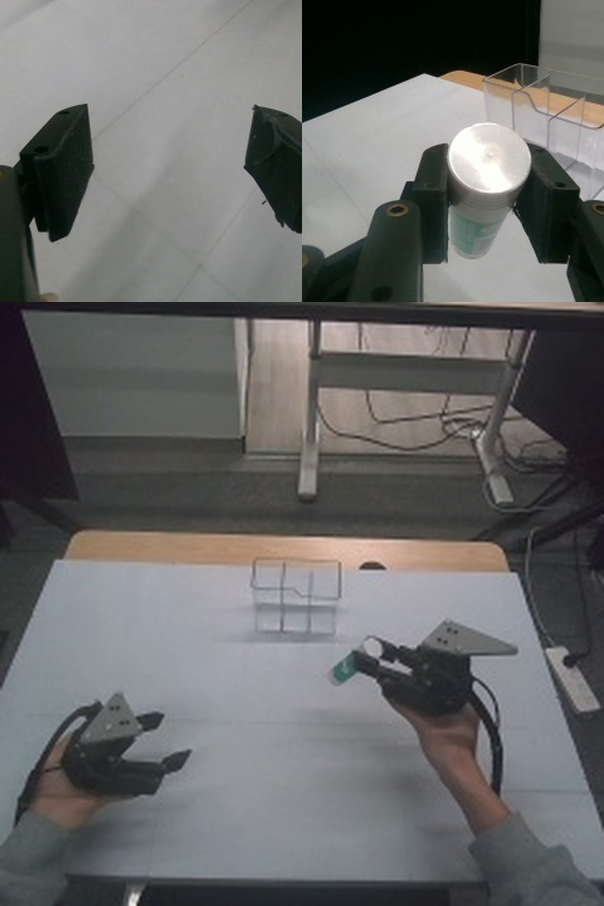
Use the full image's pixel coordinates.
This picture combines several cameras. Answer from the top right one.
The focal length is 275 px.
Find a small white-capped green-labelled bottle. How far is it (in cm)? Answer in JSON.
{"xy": [482, 189], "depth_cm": 8.4}
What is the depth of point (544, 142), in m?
0.254
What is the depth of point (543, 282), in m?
0.204
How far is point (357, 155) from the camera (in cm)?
39.2
